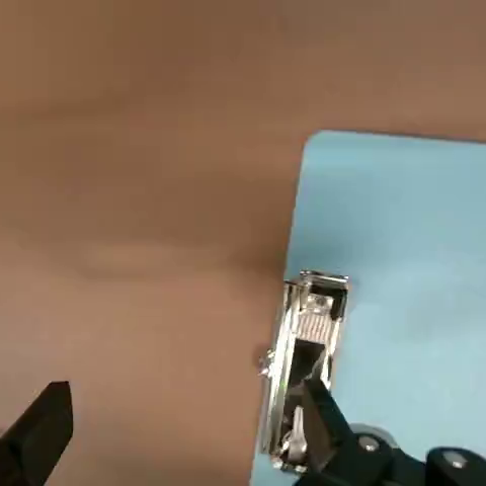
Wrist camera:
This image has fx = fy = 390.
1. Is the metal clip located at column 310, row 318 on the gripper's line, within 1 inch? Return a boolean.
false
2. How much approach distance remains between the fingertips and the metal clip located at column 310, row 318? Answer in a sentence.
To be level with the metal clip located at column 310, row 318, the gripper must still advance 0.036 meters.
